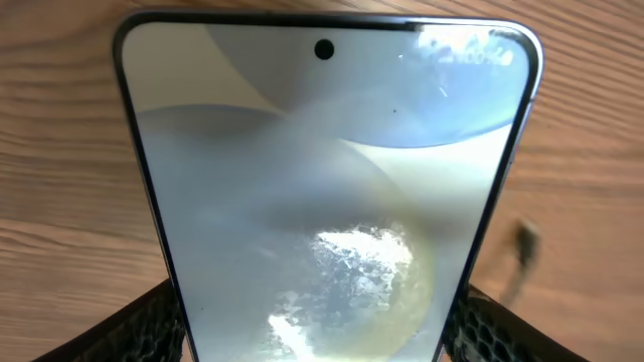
Judging by eye, the spot at pixel (15, 24) is 13 centimetres from the camera.
Judging by eye, the spot at pixel (483, 274) is 24 centimetres from the camera.
Judging by eye, the phone at (322, 191) is 7 centimetres from the camera.
Judging by eye, the spot at pixel (459, 294) is 8 centimetres from the camera.
Judging by eye, the spot at pixel (301, 138) is 6 centimetres from the camera.
Judging by eye, the spot at pixel (223, 221) is 7 centimetres from the camera.
Looking through the camera, the spot at pixel (420, 217) is about 7 centimetres away.
